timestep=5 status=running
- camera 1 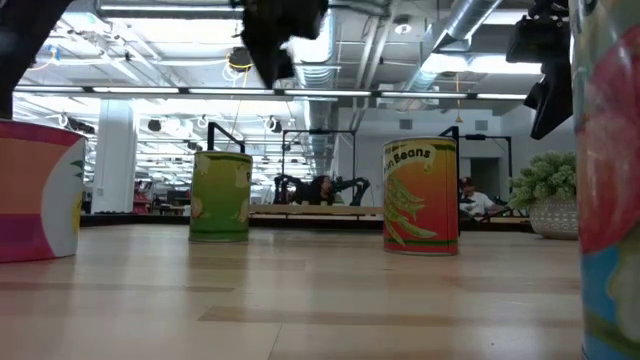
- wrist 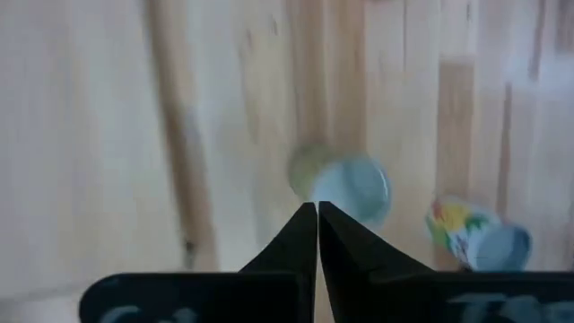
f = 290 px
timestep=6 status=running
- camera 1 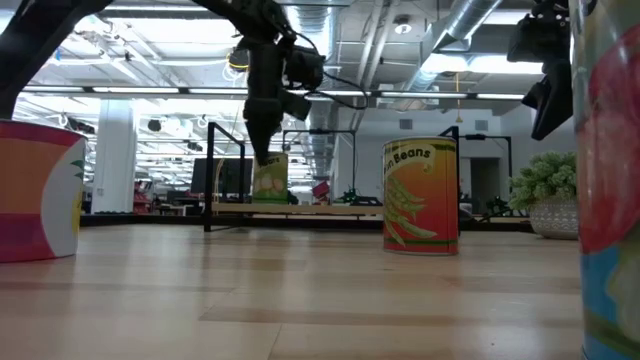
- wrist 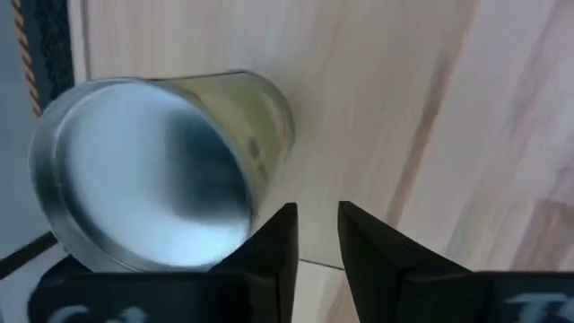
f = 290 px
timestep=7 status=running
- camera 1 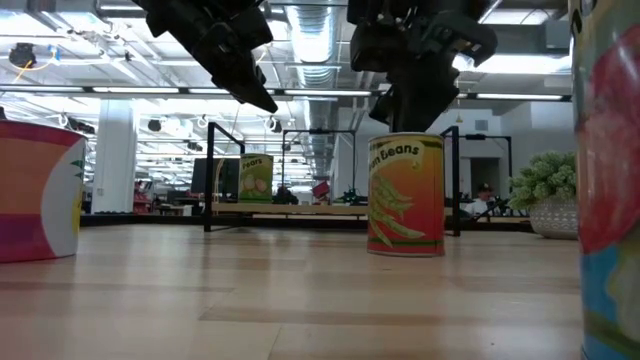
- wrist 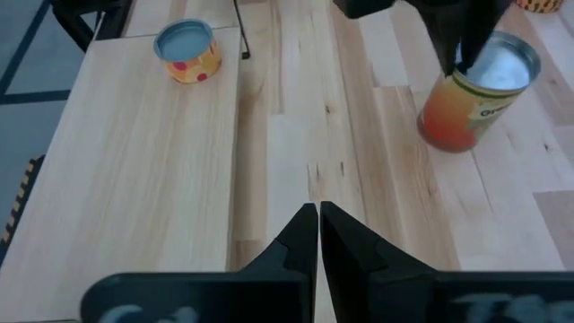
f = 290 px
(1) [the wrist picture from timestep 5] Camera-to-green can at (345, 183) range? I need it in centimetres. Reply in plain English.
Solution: Estimated at 22.4 centimetres.
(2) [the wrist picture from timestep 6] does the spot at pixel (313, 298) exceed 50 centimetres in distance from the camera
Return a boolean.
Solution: false
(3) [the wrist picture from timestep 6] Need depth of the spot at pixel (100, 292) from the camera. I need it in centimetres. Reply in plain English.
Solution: 3.6 centimetres from the camera.
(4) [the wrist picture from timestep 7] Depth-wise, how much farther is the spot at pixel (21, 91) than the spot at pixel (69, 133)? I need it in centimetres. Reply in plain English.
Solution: About 132.2 centimetres.
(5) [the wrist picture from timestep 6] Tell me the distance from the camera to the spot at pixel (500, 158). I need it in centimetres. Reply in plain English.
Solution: It's 20.5 centimetres away.
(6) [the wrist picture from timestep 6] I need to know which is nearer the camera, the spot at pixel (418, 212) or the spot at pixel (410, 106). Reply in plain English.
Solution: It looks like the spot at pixel (410, 106) is nearer.
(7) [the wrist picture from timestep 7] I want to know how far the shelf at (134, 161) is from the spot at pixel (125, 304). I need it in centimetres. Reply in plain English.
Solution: I'd say 27.8 centimetres.
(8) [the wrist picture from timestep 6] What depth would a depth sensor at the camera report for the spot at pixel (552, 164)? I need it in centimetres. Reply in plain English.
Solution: Estimated at 20.2 centimetres.
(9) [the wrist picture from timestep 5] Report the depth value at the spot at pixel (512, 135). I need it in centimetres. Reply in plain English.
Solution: Its depth is about 35.3 centimetres.
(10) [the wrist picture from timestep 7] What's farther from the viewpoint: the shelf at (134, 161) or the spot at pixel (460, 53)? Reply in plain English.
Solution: Looks like the shelf at (134, 161).
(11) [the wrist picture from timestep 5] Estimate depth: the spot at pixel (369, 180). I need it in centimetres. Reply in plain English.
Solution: Roughly 22.8 centimetres.
